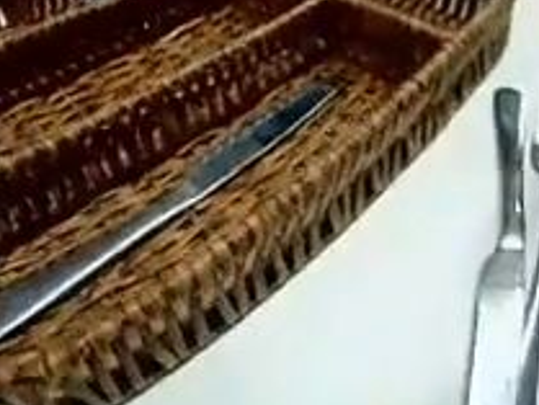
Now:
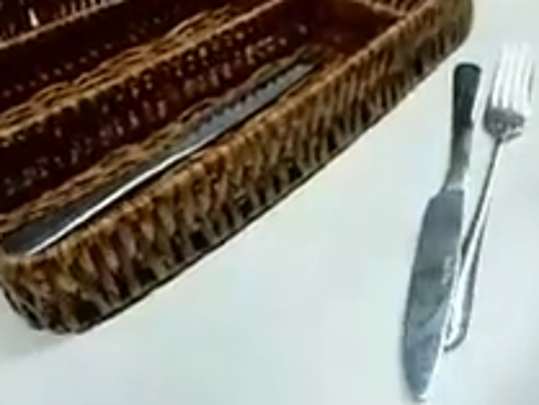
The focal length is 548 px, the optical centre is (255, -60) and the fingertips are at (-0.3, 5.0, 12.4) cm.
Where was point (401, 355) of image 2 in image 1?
out of view
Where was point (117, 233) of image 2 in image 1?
[115, 331]
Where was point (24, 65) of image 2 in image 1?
out of view
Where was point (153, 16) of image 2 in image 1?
[142, 21]
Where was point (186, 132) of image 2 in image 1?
[189, 171]
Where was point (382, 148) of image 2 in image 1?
[419, 190]
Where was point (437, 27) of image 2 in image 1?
[478, 47]
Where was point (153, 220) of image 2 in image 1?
[160, 309]
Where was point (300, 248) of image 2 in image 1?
[333, 318]
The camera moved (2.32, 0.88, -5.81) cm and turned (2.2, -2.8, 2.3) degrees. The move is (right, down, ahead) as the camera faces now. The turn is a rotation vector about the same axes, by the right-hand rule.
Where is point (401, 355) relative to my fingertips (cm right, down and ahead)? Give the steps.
Same point in image 1: out of view, so can't triangulate
Depth by eye: about 15.6 cm
Right of the camera: about 5.5 cm
Down from the camera: about 15.6 cm
From the fingertips = (right, down, depth) - fingertips = (5.5, 15.6, 15.6) - (-0.3, 5.0, 12.4) = (5.8, 10.6, 3.2) cm
If I closed now, would that point be between the fingertips? no
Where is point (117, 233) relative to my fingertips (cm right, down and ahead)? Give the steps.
Same point in image 1: (115, 331)
Lens distortion: too large to triangulate
Depth by eye: about 17.6 cm
Right of the camera: about -5.1 cm
Down from the camera: about 10.8 cm
From the fingertips = (right, down, depth) - fingertips = (-5.1, 10.8, 17.6) - (-0.3, 5.0, 12.4) = (-4.8, 5.8, 5.2) cm
If I closed now, would that point be between the fingertips? no
